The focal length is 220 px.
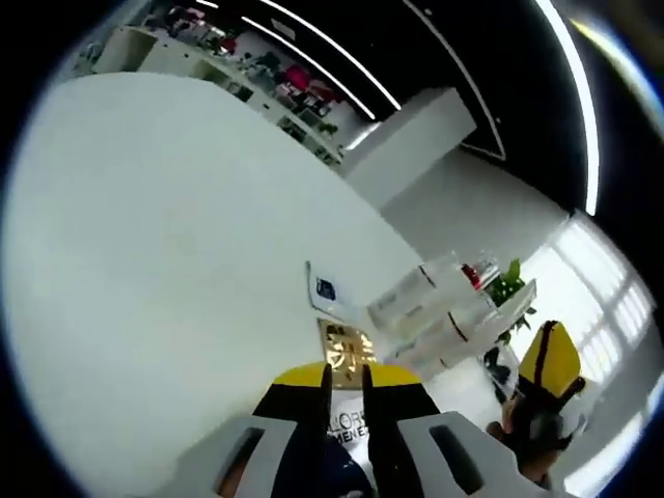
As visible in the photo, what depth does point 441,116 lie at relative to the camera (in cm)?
212.3

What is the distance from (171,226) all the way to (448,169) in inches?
142.75

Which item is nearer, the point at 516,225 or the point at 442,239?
the point at 516,225

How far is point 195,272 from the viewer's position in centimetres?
9.2

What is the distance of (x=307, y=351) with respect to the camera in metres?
0.115

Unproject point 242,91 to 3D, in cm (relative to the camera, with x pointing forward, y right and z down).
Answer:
(157.4, -101.9, -171.4)

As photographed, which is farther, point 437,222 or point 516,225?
point 437,222

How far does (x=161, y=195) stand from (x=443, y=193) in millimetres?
3301

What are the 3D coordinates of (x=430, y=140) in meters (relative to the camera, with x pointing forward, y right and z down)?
(2.329, 1.107, -1.513)

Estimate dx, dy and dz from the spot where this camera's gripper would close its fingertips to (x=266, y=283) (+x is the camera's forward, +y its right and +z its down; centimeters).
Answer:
(0.4, -4.4, -3.6)

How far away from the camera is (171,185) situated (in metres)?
0.110

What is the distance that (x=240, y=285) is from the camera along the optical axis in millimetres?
111

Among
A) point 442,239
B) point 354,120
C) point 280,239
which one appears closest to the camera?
point 280,239

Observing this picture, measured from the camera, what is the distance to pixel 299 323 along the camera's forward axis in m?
0.127

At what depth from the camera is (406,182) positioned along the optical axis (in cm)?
266.8

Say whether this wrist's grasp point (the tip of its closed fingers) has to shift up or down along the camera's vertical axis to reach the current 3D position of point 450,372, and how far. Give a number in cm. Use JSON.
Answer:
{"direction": "down", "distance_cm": 11.1}

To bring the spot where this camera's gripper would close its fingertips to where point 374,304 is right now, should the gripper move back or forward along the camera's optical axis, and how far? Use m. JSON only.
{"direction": "forward", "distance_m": 0.097}

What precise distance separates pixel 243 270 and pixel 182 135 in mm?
173

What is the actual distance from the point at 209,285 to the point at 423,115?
289.9 cm

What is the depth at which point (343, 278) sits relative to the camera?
0.701 ft

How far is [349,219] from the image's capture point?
0.396 metres

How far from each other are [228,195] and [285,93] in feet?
15.775

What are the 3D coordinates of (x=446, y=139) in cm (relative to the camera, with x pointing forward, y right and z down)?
(231.3, 135.2, -156.7)

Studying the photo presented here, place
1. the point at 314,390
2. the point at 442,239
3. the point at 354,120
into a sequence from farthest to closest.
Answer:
the point at 354,120
the point at 442,239
the point at 314,390

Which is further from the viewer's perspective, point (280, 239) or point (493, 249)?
point (493, 249)

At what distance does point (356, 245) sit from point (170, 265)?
0.839ft

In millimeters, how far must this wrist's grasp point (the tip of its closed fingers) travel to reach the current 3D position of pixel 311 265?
80
